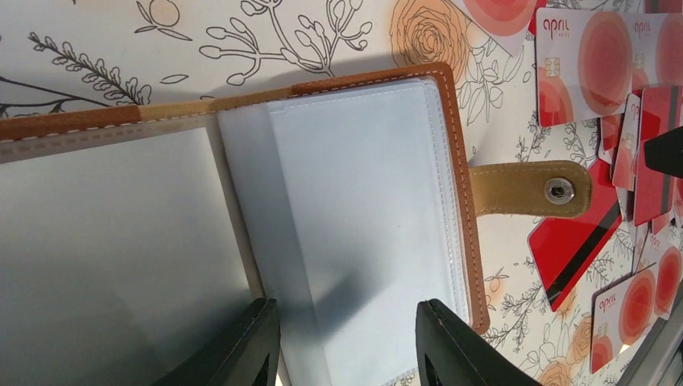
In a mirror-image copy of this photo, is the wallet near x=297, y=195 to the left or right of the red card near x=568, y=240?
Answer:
Right.
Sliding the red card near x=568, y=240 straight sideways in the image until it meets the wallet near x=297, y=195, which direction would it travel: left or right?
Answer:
Left.
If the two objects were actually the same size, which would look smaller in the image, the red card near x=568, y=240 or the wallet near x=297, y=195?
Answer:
The red card.
